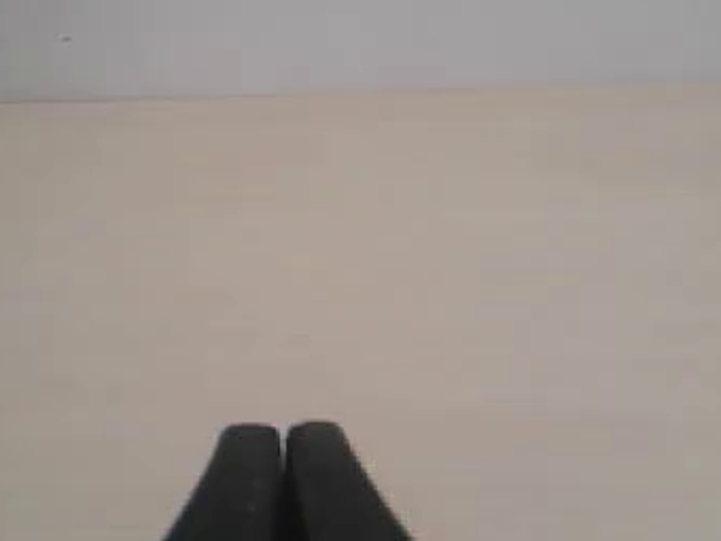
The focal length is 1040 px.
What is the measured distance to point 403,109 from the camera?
26.32 inches

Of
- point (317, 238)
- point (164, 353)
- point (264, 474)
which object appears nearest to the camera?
point (264, 474)

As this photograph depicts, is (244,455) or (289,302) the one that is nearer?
(244,455)

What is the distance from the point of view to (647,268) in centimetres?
51.3

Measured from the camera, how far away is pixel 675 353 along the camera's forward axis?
1.499ft

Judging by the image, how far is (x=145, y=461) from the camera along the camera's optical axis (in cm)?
39.1

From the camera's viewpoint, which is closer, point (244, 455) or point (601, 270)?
point (244, 455)

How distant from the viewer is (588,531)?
14.61 inches

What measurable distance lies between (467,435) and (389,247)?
14.1cm

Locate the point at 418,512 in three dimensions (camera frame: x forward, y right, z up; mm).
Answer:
(374, 20, -84)

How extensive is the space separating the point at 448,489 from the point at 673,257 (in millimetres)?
201

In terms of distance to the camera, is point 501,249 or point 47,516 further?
point 501,249

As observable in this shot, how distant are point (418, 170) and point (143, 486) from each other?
0.28 m

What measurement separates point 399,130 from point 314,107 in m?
0.07

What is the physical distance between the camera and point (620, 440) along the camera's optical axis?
1.344 feet

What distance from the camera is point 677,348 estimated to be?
18.10 inches

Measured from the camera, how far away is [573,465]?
1.304 feet

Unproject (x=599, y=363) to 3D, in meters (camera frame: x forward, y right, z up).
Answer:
(0.449, 0.099, -0.038)

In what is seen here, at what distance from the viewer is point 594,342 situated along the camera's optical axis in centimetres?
46.1

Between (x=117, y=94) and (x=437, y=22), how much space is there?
21.8 centimetres

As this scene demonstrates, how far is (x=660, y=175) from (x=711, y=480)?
24.2 cm

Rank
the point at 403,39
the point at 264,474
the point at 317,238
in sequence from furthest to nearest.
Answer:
the point at 403,39 > the point at 317,238 > the point at 264,474

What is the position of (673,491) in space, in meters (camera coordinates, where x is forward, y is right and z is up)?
(0.388, 0.110, -0.078)
